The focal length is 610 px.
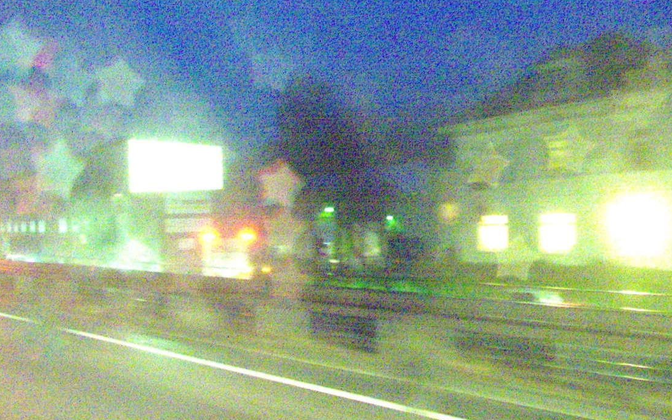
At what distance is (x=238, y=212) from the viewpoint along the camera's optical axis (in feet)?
192

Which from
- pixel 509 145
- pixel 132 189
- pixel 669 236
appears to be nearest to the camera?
pixel 669 236

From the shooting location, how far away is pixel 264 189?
50086 mm

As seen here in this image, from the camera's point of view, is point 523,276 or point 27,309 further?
point 523,276

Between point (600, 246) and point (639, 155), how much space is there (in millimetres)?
7253

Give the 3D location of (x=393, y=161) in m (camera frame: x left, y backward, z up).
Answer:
(-5.27, -55.94, 4.36)

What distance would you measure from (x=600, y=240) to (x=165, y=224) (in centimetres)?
3616

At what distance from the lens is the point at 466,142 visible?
1493 inches

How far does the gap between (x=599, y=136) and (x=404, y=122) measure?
79.9 ft

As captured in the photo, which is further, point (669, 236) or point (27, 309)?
point (669, 236)

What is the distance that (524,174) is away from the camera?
34.8 meters

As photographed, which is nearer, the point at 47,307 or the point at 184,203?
the point at 47,307

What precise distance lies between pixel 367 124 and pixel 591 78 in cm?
2496

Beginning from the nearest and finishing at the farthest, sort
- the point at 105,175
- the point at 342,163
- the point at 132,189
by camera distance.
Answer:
the point at 342,163 → the point at 132,189 → the point at 105,175

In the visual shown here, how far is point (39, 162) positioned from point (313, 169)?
20157 millimetres

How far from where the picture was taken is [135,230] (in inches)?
2258

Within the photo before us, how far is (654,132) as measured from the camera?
2962cm

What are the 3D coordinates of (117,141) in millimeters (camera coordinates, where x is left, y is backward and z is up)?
(22776, -62582, 6965)

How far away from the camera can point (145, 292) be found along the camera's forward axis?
942cm

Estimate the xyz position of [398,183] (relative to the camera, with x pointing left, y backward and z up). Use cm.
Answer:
(-587, -5757, 243)

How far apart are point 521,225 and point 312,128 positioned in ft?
61.4

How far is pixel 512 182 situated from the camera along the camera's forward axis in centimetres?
3540

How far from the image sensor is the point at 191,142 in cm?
6535
